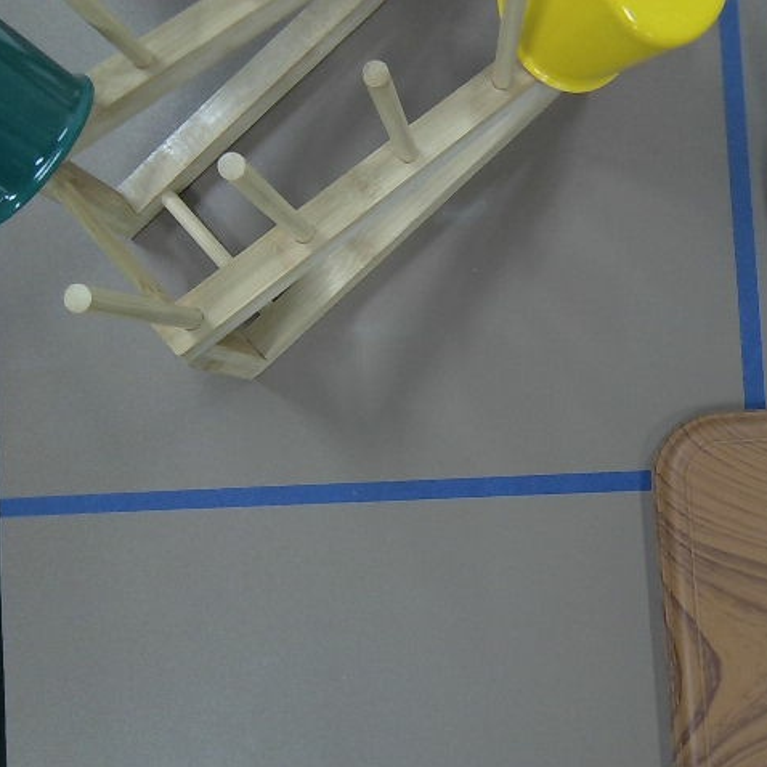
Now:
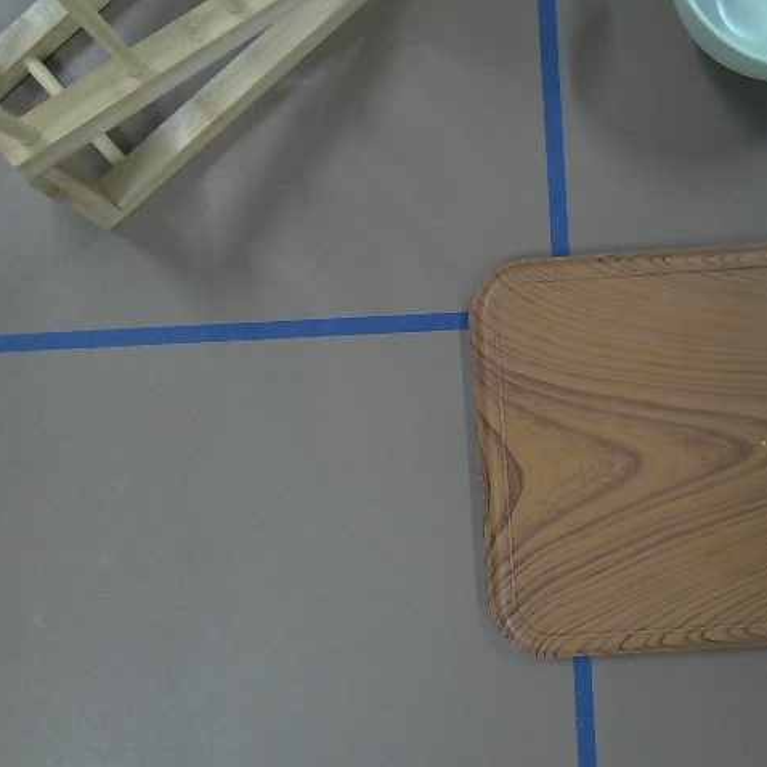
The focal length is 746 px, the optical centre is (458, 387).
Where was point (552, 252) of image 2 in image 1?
[746, 403]
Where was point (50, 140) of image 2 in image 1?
[216, 323]
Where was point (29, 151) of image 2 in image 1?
[193, 337]
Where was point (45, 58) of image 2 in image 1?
[182, 191]
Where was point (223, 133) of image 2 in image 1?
[375, 272]
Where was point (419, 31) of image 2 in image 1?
[591, 154]
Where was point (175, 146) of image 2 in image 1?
[327, 292]
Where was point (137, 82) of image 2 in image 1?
[306, 250]
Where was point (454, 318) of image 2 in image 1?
[635, 477]
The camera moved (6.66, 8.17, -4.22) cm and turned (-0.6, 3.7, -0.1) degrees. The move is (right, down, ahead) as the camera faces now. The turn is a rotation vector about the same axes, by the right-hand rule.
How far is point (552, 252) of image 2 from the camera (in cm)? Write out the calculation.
In image 1: (746, 403)
Lens distortion: small
Corrected for the turn = (746, 403) rotated by (0.6, -3.7, 0.1) degrees = (692, 395)
Disparity in y = 395 - 252 = 143 px
Pixels from centre = 395 - 387 = 8 px
Depth = (focal length * move down - pixels from centre * move ahead) / disparity = (746 * 8.17 - 8 * (-4.22)) / 143 = (6094.82 - (-33.76)) / 143 = 6128.58 / 143 = 42.9 cm
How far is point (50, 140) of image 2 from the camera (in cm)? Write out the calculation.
In image 1: (216, 323)
Lens distortion: small
Corrected for the turn = (216, 323) rotated by (0.6, -3.7, 0.1) degrees = (161, 313)
Disparity in y = 313 - 140 = 173 px
Pixels from centre = 313 - 387 = -74 px
Depth = (focal length * move down - pixels from centre * move ahead) / disparity = (746 * 8.17 - (-74) * (-4.22)) / 173 = (6094.82 - 312.28) / 173 = 5782.54 / 173 = 33.4 cm
